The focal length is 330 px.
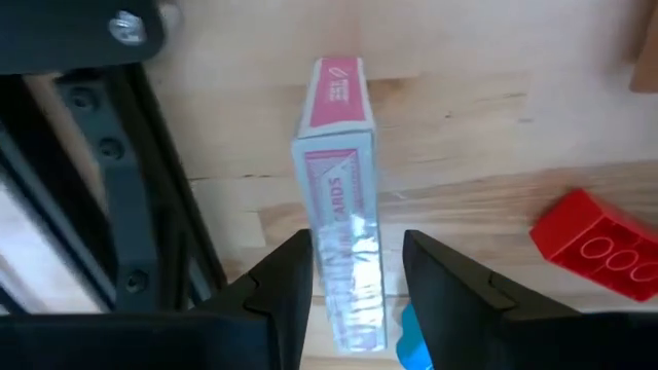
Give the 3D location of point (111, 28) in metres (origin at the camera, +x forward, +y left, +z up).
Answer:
(0.103, 0.069, 0.050)

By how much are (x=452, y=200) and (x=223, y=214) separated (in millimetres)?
120

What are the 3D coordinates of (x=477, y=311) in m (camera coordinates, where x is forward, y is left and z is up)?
(0.063, -0.028, -0.023)

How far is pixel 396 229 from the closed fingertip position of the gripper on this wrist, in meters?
0.07

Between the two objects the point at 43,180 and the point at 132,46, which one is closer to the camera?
the point at 132,46

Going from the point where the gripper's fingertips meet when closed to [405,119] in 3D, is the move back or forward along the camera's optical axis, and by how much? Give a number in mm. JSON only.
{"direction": "forward", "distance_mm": 33}

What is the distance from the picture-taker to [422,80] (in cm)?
13.3

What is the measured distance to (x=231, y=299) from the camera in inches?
2.41

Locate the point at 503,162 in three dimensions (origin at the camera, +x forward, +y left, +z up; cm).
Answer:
(15.2, -7.9, 1.2)

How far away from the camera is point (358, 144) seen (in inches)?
2.99

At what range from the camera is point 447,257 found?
8.3 centimetres

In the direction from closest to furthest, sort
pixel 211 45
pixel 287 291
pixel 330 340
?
pixel 287 291 < pixel 211 45 < pixel 330 340

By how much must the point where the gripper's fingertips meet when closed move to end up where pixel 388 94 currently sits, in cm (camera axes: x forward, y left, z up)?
(2.8, -1.3, 5.8)

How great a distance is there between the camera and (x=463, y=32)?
0.399 ft

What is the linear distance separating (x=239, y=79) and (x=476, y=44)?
0.307ft

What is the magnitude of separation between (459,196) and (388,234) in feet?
0.14

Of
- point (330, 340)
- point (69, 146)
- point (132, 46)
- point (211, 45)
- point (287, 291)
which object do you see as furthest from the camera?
point (330, 340)

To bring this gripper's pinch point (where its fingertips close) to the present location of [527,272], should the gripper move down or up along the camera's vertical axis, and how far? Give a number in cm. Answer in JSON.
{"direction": "down", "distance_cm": 3.0}

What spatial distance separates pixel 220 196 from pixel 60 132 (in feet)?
0.25

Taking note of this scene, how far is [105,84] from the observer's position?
116 mm

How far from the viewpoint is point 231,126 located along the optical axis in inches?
5.88

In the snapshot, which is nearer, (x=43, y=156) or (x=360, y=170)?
(x=360, y=170)

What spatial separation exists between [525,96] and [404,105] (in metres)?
0.05

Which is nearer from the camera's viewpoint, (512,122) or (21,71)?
(21,71)

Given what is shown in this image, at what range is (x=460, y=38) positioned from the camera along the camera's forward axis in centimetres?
12.3

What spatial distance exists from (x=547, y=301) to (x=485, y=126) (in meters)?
0.10

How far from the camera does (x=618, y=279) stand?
159mm
